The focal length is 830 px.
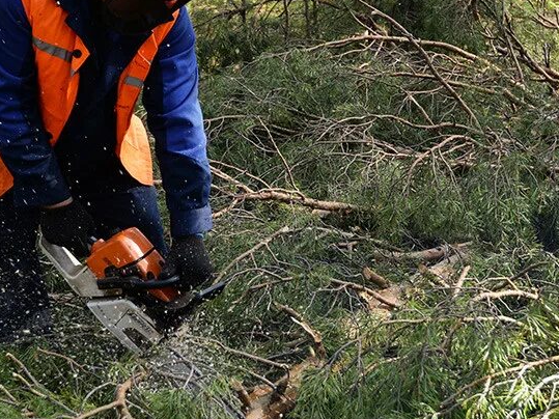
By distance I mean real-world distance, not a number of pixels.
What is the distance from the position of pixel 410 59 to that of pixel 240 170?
1725 mm

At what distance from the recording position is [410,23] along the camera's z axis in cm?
577

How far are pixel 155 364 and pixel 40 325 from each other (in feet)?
2.71

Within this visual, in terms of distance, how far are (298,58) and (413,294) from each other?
236 centimetres

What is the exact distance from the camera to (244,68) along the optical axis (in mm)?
5125

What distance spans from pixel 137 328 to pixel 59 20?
100 cm

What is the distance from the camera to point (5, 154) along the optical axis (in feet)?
8.77

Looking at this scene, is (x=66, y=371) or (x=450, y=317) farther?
(x=66, y=371)

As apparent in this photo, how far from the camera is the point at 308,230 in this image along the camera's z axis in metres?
3.26

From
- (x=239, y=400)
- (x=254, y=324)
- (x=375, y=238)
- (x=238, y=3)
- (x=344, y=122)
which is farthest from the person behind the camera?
(x=238, y=3)

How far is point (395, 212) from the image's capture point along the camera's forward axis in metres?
3.57

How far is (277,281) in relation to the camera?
120 inches

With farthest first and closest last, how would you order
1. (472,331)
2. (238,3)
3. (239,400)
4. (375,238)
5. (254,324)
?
(238,3), (375,238), (254,324), (239,400), (472,331)

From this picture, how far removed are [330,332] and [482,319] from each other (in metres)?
0.70

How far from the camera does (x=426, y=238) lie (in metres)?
3.79

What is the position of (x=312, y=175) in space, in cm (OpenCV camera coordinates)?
(17, -17, 420)

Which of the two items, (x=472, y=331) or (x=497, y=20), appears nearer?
(x=472, y=331)

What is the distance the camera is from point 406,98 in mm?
4595

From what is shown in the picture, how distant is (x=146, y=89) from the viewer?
2.98 m

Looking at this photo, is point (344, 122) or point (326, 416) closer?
point (326, 416)

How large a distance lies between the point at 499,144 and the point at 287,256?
1302 millimetres

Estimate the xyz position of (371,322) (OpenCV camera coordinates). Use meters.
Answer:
(0.28, 0.34, 2.52)

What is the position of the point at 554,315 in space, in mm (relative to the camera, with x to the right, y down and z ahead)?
(740, 286, 2217)
